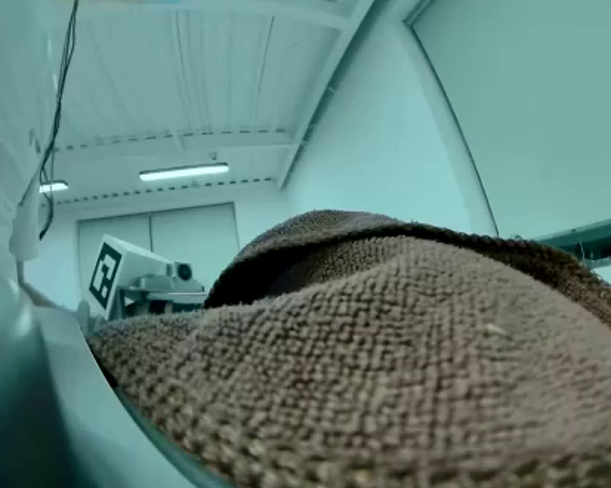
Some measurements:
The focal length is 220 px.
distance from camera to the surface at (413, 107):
96.4 cm
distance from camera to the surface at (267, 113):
227.4 cm
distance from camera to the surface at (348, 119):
163.1 cm
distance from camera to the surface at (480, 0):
45.4 cm
